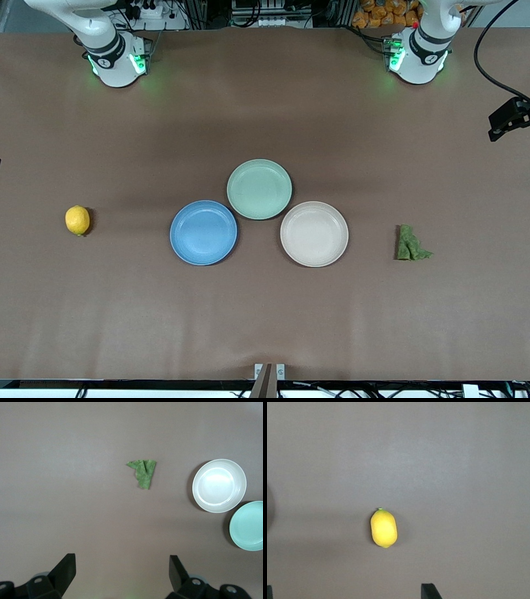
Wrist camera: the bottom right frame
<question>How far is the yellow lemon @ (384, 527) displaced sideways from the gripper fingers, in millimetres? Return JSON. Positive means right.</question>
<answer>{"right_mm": 60}</answer>
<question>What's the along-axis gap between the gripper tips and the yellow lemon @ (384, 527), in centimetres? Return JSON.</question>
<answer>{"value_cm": 39.5}</answer>
